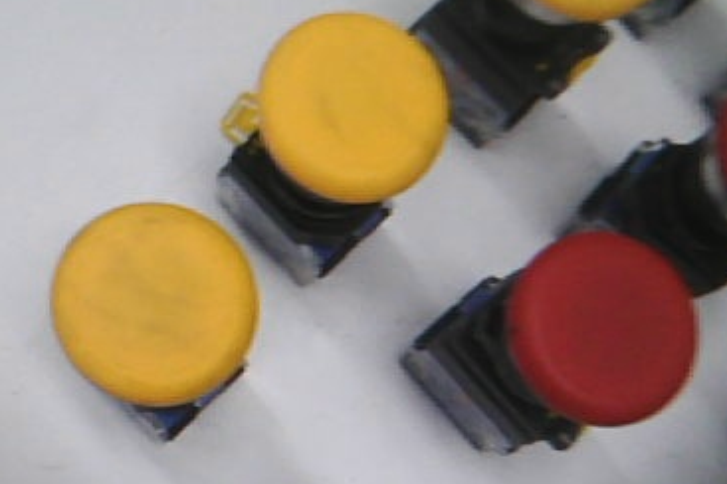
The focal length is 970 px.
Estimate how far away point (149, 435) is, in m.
0.246
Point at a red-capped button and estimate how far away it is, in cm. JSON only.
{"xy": [601, 312], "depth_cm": 18.8}
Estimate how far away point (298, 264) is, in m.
0.245
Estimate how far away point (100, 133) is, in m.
0.255
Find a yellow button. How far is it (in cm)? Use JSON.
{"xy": [155, 298], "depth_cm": 17.6}
